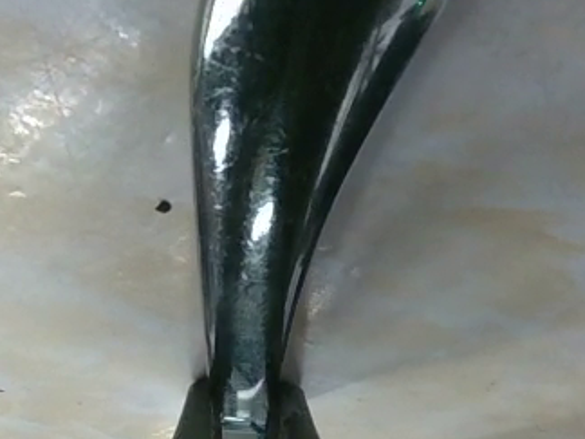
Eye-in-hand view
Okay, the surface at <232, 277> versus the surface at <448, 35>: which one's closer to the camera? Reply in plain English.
The surface at <232, 277> and the surface at <448, 35> differ in depth, and the closer of them is the surface at <448, 35>.
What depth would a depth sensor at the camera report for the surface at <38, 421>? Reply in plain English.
In camera coordinates, the surface at <38, 421> has a depth of 16.3 centimetres.
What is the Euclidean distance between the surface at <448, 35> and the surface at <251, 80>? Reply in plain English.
The segment joining the surface at <448, 35> and the surface at <251, 80> has a length of 1.9 centimetres.
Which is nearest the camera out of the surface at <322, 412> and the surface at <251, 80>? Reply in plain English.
Weighing the surface at <322, 412> against the surface at <251, 80> for camera distance, the nearer is the surface at <251, 80>.
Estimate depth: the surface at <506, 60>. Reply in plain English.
The camera sees the surface at <506, 60> at a depth of 7.7 centimetres.
